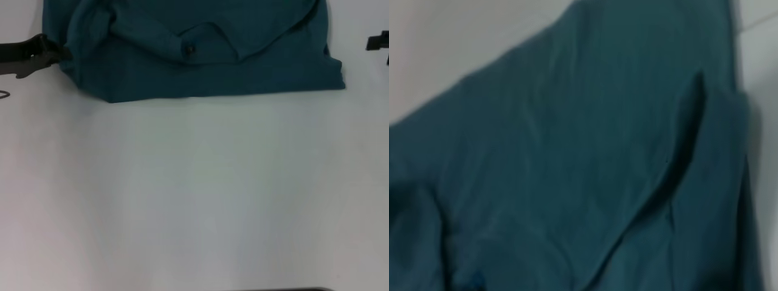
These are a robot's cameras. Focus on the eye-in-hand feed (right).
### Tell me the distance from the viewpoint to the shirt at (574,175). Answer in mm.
429 millimetres.

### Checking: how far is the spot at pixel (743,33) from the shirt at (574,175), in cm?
16.5 centimetres.

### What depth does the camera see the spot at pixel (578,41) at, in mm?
523 millimetres.

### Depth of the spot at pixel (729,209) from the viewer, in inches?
11.9 inches.

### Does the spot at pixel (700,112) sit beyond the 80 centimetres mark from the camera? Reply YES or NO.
NO.

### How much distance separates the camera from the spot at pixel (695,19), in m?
0.421 metres.

